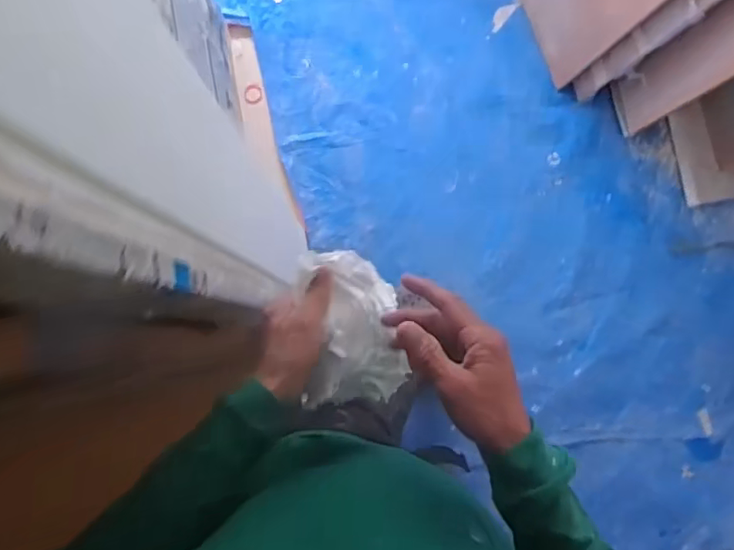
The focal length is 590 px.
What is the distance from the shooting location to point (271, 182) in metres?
1.50

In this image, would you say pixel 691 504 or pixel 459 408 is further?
pixel 691 504

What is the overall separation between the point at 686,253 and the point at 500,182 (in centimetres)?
51.5

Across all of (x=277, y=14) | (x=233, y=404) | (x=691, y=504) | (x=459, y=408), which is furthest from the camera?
(x=277, y=14)

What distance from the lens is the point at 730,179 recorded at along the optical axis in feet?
5.10

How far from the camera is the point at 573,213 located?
158.4cm

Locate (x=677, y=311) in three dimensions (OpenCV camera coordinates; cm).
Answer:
(81.5, 9.6, 154.4)

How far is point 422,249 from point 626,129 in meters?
0.63

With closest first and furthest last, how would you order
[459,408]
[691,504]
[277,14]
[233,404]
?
[459,408] < [233,404] < [691,504] < [277,14]

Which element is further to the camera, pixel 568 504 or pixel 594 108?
pixel 594 108

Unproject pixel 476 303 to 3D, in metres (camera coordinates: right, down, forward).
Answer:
(0.291, 0.077, 1.567)

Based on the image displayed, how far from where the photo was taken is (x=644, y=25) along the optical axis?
4.376 feet

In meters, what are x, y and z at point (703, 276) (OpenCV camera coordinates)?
(0.875, 0.003, 1.528)

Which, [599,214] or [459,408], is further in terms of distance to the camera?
[599,214]

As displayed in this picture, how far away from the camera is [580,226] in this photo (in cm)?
157.2

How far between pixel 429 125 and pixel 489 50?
270 mm

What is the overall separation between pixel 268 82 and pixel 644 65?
0.98 m

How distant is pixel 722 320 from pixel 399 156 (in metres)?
0.95

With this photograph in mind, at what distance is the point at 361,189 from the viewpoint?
1603 mm

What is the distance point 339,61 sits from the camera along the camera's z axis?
165.5 centimetres

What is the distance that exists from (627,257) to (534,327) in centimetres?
31.0

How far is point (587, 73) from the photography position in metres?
1.54

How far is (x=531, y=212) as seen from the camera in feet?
5.25
